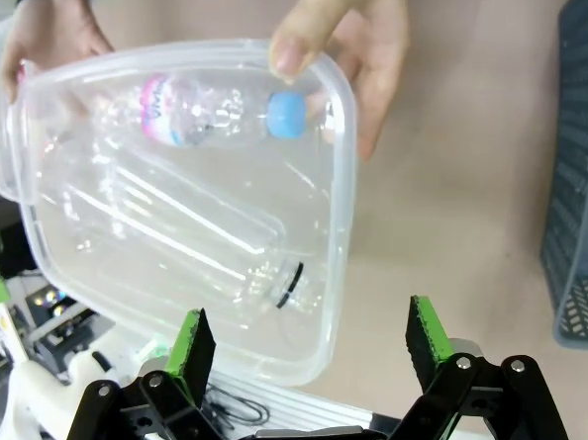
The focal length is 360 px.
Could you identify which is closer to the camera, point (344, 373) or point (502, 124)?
point (502, 124)

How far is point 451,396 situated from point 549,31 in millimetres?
348

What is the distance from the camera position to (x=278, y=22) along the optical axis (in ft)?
1.16

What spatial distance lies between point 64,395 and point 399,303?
2.236 feet

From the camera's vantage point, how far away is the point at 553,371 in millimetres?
349

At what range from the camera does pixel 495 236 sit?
1.110ft

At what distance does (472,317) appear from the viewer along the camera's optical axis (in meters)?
0.38

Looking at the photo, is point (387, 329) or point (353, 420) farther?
point (353, 420)

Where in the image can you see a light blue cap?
(286, 115)

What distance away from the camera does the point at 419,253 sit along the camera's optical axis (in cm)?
37.9

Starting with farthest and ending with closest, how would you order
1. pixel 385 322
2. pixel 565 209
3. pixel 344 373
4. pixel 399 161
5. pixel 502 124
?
pixel 344 373 → pixel 385 322 → pixel 399 161 → pixel 502 124 → pixel 565 209

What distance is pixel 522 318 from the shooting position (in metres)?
0.35

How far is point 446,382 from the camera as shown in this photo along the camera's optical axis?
8.7 centimetres

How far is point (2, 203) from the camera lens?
148.0cm

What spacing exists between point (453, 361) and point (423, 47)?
30.7 centimetres

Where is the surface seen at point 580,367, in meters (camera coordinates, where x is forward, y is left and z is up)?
(0.331, -0.372, -0.189)

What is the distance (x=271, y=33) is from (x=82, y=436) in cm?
39.2

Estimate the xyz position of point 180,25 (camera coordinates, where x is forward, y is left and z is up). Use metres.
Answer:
(0.398, 0.145, 0.249)
